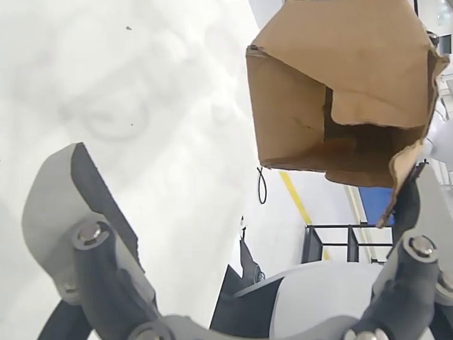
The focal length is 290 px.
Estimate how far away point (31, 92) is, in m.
0.216
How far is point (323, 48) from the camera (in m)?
0.129
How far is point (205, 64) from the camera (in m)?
0.447
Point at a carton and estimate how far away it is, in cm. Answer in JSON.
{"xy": [352, 67], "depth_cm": 12.7}
